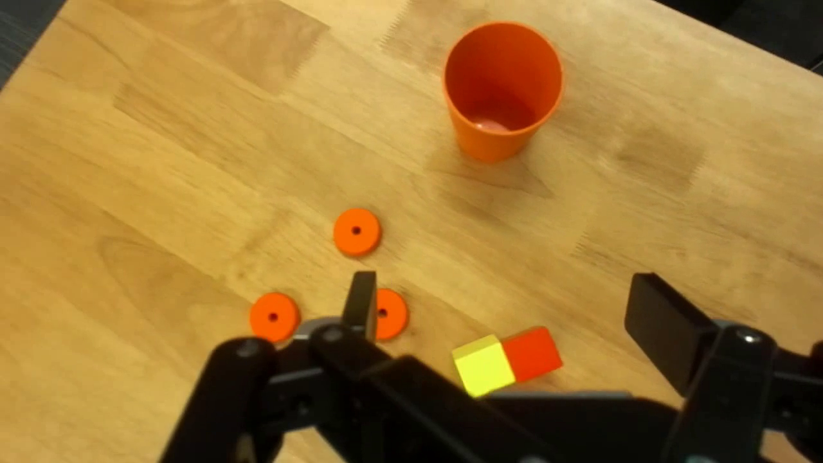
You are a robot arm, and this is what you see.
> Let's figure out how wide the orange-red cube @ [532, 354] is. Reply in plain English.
roughly 3.3 centimetres
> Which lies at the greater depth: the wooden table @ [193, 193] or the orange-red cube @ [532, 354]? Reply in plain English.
The wooden table is the farther one.
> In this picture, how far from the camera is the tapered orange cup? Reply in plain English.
Roughly 31.6 centimetres from the viewpoint.
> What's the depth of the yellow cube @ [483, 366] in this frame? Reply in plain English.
Depth: 32.2 centimetres.
